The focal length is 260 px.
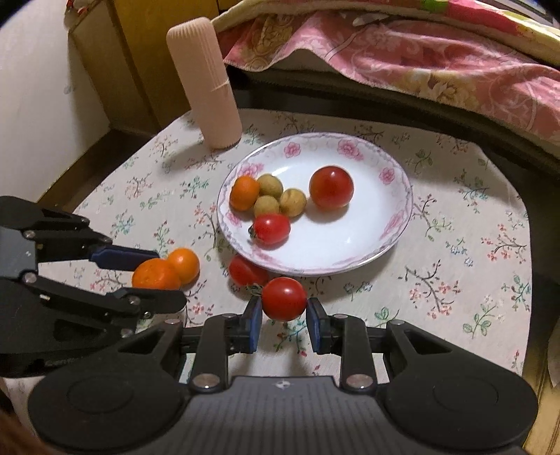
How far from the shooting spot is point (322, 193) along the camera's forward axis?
0.228 m

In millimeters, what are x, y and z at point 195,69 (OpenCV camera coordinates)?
(-101, -204, 244)

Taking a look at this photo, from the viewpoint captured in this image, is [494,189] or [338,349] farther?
[494,189]

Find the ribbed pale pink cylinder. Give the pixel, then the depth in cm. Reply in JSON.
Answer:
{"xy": [207, 84], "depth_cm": 26.3}

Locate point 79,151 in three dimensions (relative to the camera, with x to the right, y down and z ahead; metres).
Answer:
(-0.853, -0.385, 0.799)

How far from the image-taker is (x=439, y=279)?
19.5cm

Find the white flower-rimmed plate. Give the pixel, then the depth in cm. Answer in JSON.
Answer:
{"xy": [396, 196], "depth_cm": 22.6}

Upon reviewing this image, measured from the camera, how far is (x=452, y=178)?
25.0cm

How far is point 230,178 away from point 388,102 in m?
0.212

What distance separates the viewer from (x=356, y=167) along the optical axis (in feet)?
0.887

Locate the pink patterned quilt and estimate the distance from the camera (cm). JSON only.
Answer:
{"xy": [420, 49], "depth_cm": 18.9}

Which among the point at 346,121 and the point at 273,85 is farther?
the point at 273,85

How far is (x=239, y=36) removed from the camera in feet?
0.950

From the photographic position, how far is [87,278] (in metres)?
0.254

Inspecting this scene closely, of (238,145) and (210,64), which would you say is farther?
(238,145)

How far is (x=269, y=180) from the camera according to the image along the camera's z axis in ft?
0.817

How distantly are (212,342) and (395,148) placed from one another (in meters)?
0.299

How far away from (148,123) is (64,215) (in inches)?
28.08

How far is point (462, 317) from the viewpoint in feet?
0.561

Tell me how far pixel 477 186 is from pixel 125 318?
341mm
